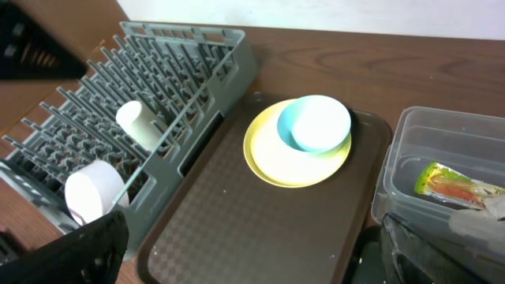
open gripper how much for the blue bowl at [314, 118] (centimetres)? 11.9 cm or so.
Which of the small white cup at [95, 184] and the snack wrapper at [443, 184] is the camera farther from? The small white cup, I'd say.
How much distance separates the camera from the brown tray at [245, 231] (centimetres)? Somewhere near 39.6 cm.
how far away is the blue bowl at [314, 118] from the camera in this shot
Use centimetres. It's roughly 47.0 cm from the lens.
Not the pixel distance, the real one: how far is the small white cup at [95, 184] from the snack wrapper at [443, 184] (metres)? Close to 0.500 m.
